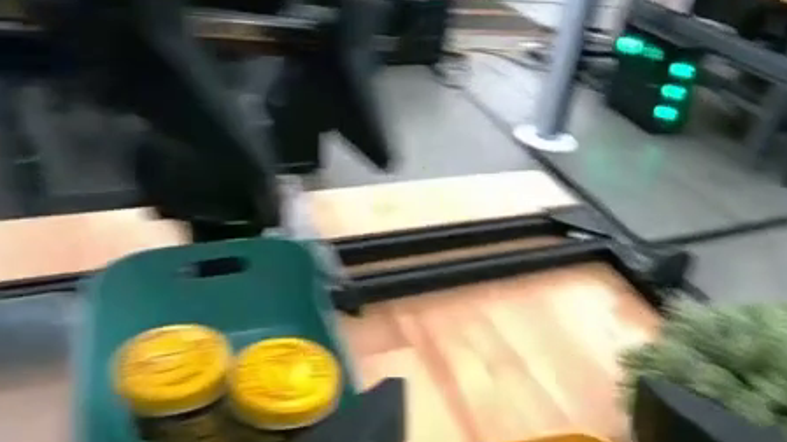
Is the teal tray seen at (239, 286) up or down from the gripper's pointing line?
Move down.

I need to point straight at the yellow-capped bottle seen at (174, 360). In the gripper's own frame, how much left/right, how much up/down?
The gripper should go 15.3cm left and 6.6cm down.

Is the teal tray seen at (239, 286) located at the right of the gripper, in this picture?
No.

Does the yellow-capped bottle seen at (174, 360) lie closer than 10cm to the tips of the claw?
No.

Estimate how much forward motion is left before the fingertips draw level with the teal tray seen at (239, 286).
30.3cm from the fingertips.

